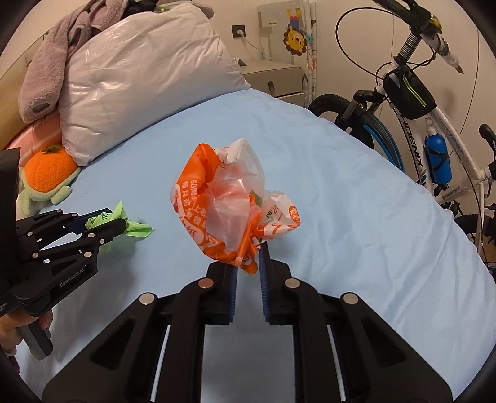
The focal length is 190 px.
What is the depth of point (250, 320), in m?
0.13
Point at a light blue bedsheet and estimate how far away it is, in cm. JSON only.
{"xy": [372, 235], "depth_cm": 16.7}
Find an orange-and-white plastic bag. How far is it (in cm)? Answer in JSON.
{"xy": [223, 203], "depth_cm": 8.5}
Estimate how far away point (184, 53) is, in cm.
32.5
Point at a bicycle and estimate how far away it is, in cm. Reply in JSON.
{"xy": [357, 112], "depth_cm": 48.5}
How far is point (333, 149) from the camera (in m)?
0.27
